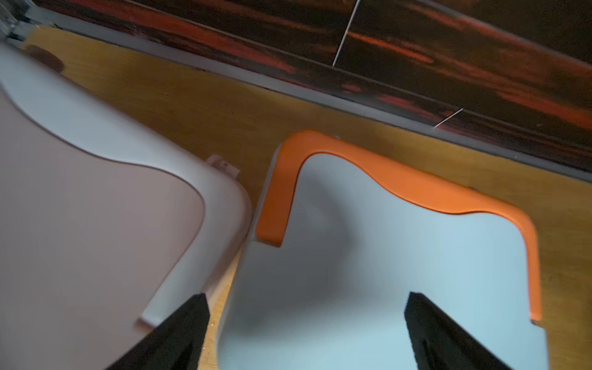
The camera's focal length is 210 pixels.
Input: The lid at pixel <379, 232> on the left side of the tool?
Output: no
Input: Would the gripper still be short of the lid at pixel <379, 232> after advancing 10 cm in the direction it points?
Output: no
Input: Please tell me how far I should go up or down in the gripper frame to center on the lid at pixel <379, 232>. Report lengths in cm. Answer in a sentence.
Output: The up/down offset of the lid at pixel <379, 232> from the tool axis, in the tool frame, is 0.6 cm up.
